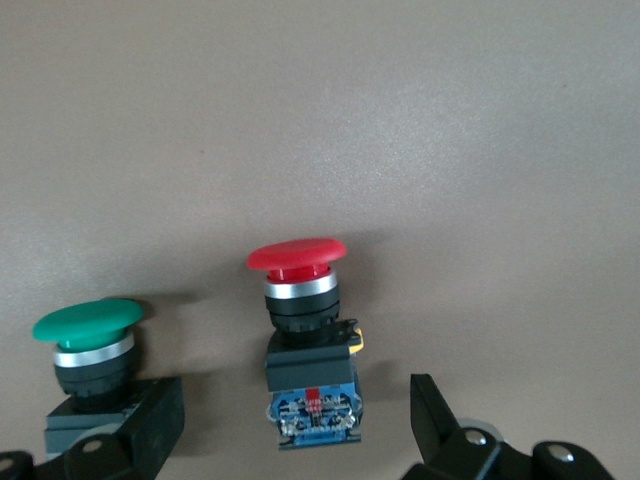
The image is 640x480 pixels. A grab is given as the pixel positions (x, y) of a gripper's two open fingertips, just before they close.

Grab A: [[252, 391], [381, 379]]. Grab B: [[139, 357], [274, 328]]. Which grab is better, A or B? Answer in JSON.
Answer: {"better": "A", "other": "finger_hits_object"}

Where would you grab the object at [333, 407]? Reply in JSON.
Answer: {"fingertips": [[244, 342], [384, 324]]}

